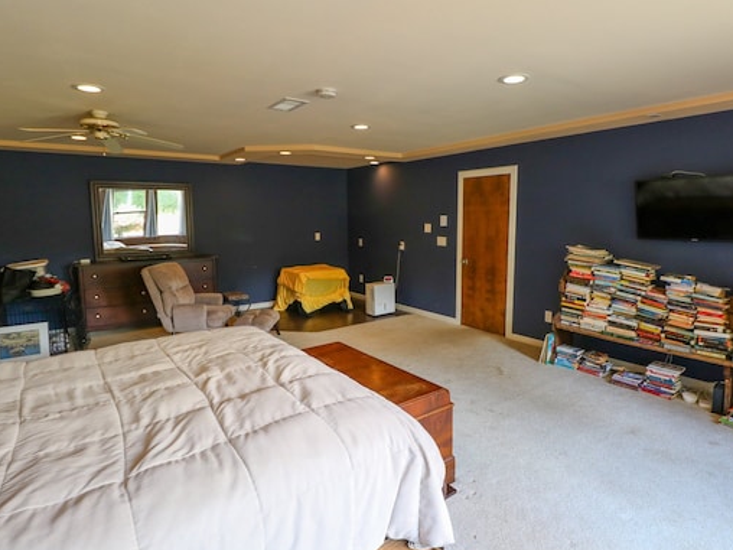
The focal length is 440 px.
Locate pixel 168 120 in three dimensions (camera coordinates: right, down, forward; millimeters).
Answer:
(-1733, -1357, 3956)

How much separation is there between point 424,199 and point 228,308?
9.87 ft

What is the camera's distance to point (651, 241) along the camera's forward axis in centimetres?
387

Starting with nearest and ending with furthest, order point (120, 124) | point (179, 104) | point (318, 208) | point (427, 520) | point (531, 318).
point (427, 520)
point (179, 104)
point (120, 124)
point (531, 318)
point (318, 208)

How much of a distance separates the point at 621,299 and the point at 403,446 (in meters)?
3.08

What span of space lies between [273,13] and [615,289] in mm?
3468

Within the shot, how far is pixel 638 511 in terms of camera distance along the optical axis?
7.20 ft

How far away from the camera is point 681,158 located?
3.63m

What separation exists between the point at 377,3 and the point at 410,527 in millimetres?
2019

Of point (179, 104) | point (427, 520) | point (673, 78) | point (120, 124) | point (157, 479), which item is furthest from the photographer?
point (120, 124)

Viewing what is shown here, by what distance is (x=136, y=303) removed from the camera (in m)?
5.75

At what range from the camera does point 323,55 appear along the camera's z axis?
2.39 meters

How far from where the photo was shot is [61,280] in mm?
5465

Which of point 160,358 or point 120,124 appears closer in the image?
point 160,358

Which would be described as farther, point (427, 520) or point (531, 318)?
point (531, 318)

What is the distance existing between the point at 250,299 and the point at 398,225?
2.58 m

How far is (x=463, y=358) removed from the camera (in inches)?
178

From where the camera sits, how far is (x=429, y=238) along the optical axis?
625 centimetres

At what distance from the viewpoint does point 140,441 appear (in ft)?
4.81

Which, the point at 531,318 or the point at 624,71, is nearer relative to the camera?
the point at 624,71

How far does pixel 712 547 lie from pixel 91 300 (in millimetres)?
6078

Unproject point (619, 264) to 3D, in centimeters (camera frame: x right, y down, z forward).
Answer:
(224, -9, 384)

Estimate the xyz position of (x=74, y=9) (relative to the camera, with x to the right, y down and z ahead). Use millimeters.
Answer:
(-1194, -1090, 1859)
